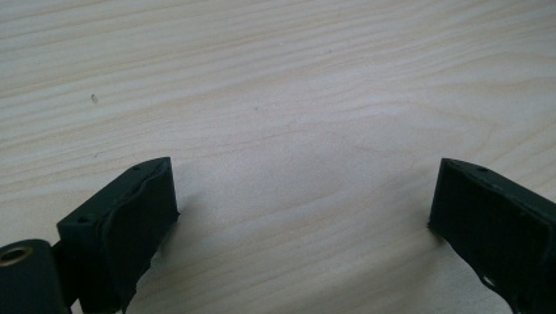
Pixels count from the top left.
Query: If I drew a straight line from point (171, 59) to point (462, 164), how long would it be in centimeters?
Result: about 12 cm
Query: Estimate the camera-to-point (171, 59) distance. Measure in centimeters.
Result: about 13 cm
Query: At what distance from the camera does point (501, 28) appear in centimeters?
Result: about 14 cm
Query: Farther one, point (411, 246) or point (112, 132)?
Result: point (112, 132)
